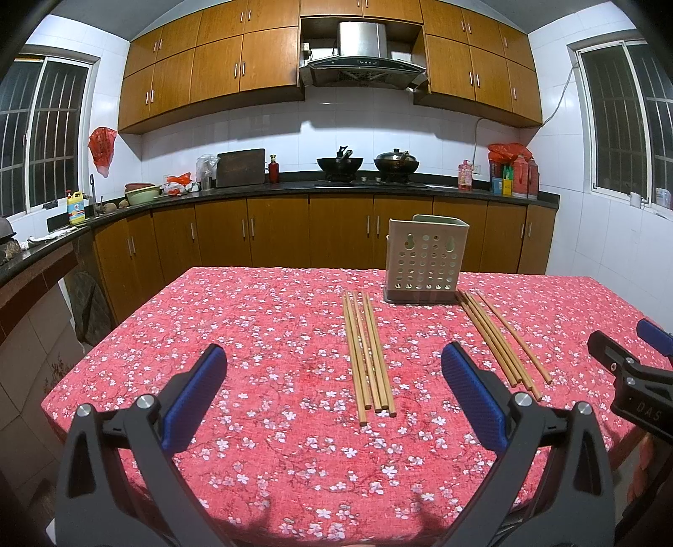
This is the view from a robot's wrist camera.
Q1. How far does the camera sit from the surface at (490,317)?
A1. 0.37 meters

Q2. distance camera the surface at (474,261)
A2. 1.62 meters

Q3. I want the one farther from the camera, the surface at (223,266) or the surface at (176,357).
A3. the surface at (223,266)

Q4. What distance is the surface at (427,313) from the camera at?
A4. 0.40 meters

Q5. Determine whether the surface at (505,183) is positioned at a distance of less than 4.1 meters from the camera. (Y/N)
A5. Y

